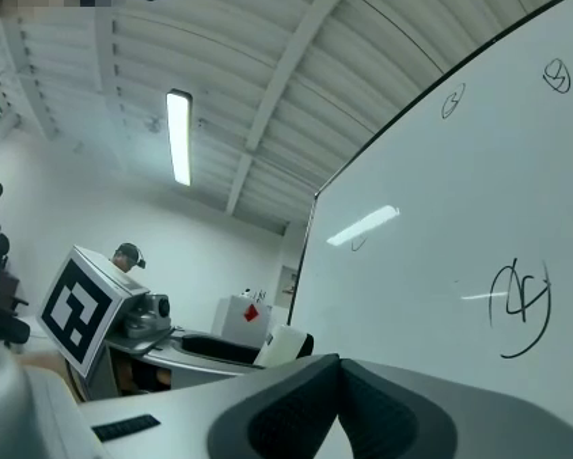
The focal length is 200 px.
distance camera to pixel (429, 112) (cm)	29
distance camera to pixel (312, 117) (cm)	157
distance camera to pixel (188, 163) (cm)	201
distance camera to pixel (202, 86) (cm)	160
